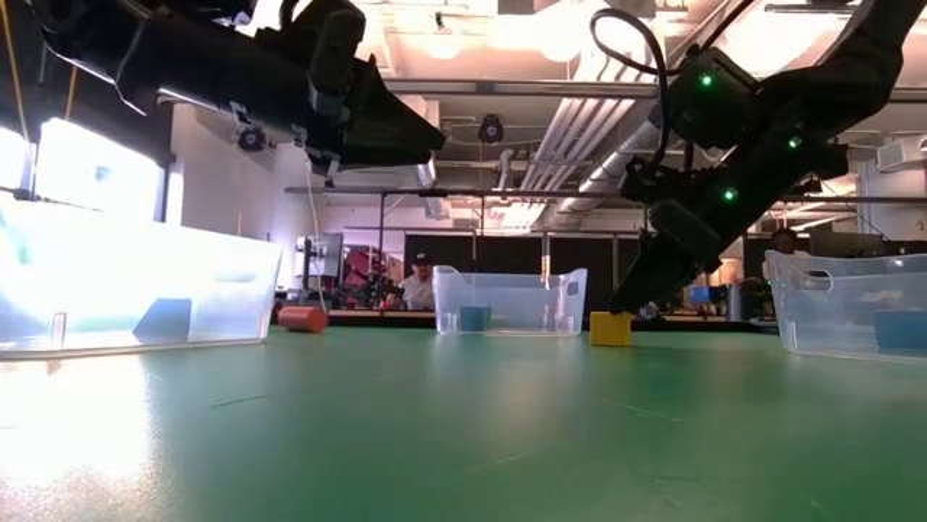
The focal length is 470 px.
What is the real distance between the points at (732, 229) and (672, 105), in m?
0.116
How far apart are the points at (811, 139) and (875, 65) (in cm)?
7.0
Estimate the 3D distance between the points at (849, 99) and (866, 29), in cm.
7.4
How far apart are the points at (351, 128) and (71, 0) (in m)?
0.202
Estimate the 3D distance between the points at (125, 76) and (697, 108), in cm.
42.2
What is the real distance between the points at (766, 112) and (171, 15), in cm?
44.7
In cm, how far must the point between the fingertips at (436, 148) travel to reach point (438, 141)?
2.2
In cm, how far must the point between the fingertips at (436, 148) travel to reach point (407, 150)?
2.7
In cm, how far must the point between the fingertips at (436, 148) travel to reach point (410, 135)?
3.9
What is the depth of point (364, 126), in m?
0.324
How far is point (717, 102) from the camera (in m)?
0.385
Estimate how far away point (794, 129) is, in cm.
37.7
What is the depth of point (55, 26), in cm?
31.1
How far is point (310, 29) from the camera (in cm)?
33.1
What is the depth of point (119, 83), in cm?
30.6
